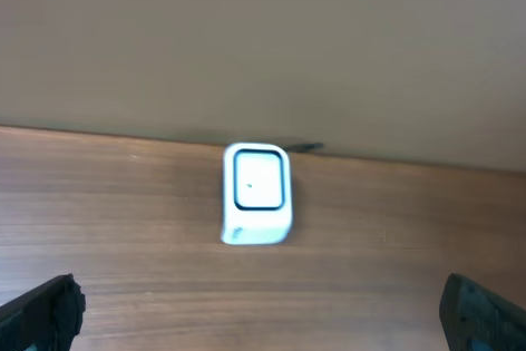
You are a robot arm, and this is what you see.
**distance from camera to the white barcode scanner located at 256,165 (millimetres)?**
492 millimetres

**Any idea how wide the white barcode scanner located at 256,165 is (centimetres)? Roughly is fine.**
9 centimetres

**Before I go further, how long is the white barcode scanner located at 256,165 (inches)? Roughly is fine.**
6 inches

